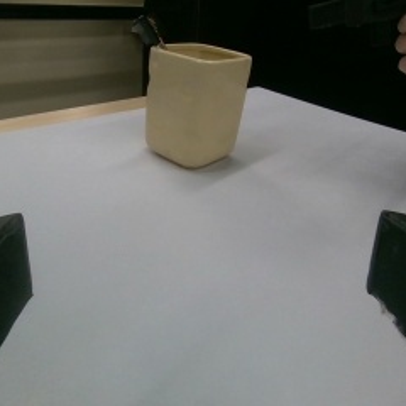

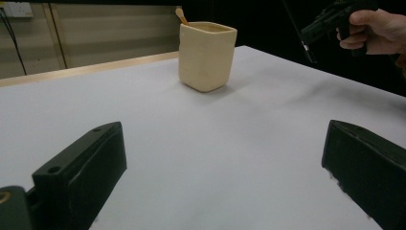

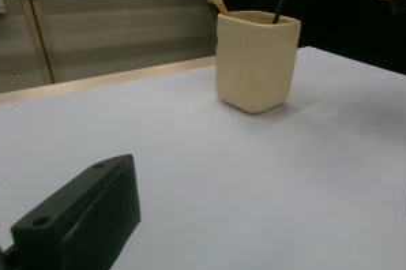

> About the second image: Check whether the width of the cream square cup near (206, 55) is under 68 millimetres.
nope
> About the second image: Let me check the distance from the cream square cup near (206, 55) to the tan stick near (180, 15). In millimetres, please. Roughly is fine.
82 millimetres
